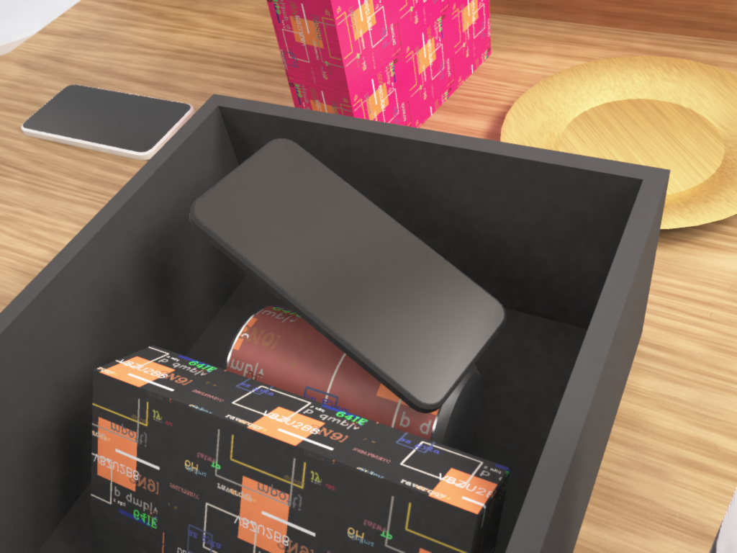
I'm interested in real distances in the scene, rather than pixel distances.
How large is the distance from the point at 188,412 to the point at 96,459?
6.5cm

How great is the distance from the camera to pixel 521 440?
0.398m

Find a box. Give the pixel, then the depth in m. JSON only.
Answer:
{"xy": [270, 471], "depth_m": 0.307}

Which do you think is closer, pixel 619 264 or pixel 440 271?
pixel 619 264

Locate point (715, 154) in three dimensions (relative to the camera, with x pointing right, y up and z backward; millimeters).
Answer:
(238, 84, -522)

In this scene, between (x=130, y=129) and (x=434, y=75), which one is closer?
(x=434, y=75)

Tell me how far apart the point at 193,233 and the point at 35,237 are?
0.197m

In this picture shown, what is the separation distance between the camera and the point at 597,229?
0.382 metres

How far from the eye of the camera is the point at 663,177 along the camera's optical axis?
346mm

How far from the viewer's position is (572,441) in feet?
0.867

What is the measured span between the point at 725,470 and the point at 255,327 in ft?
0.797

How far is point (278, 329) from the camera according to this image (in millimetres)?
388

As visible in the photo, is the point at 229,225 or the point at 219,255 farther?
the point at 219,255

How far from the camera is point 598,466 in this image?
1.231 feet

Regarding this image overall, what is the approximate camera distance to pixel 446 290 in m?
0.364

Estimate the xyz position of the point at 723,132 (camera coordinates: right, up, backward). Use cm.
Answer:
(24.9, 10.1, -53.4)

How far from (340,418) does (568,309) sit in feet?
0.565

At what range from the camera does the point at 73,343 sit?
1.260 feet
